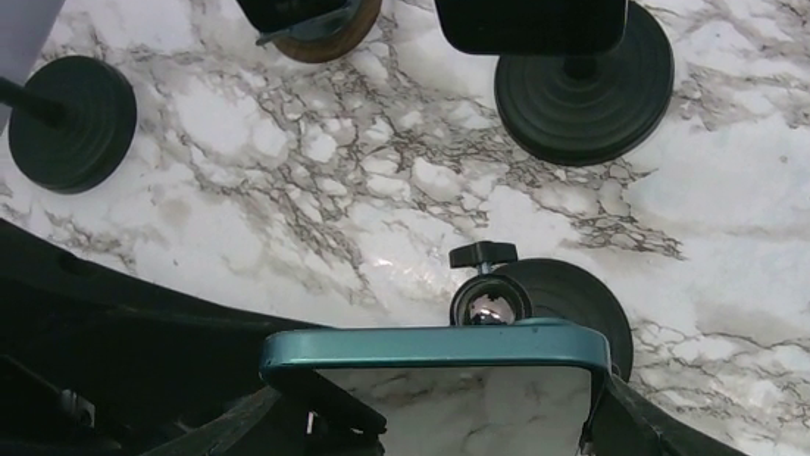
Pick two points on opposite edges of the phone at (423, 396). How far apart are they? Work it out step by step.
True size ≈ 7.0 cm
Edges: (288, 396), (597, 396)
Size in pixels = 597 - 288 = 309 px
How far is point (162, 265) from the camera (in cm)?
43.1
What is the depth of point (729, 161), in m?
0.345
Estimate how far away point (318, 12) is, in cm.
37.3
